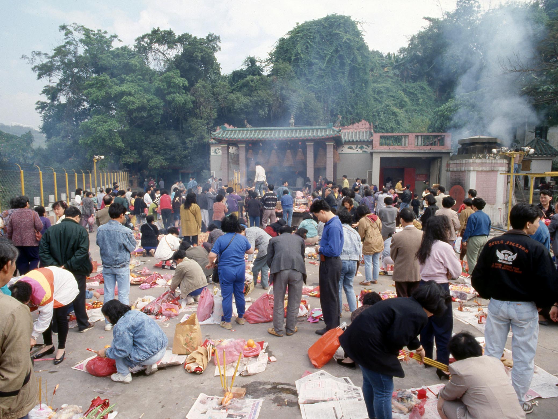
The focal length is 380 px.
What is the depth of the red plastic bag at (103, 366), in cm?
384.0
